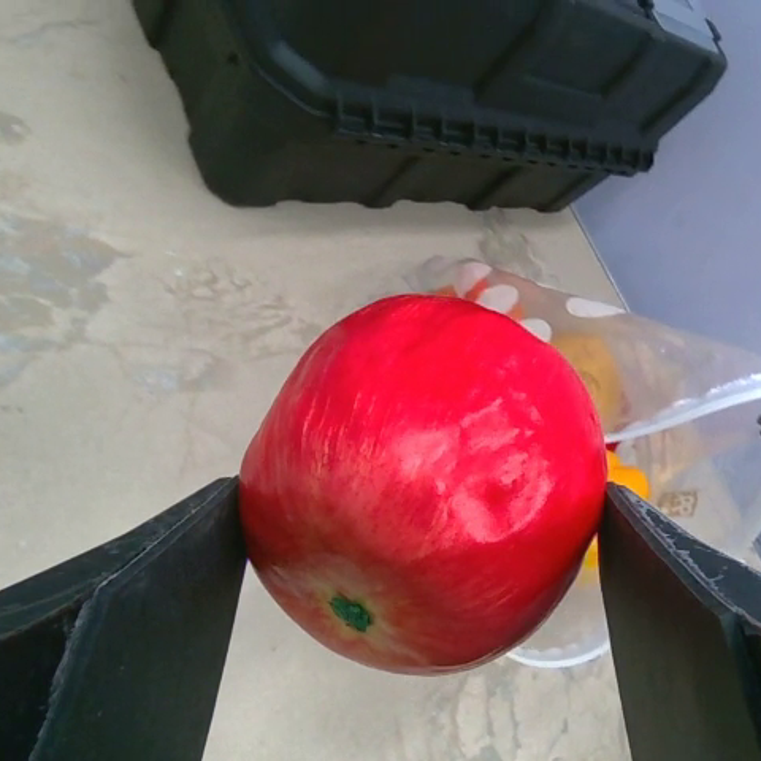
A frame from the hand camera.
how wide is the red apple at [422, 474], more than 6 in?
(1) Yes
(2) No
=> (2)
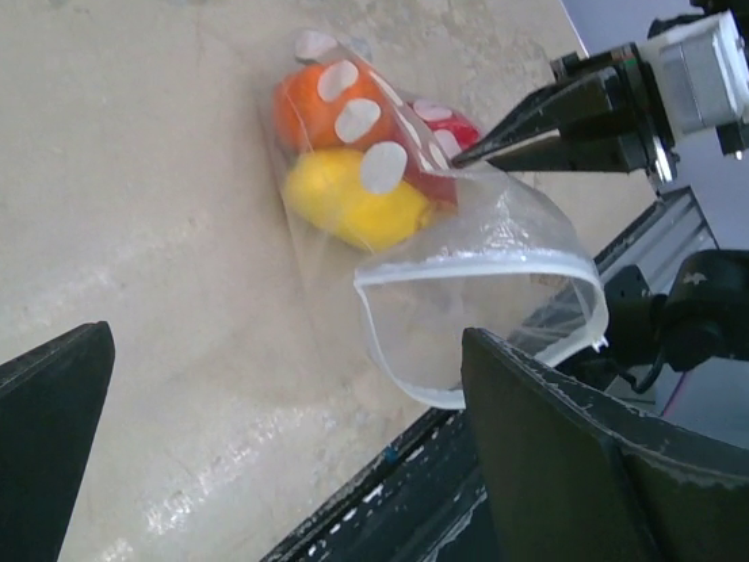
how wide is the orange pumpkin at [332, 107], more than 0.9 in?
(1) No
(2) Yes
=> (2)
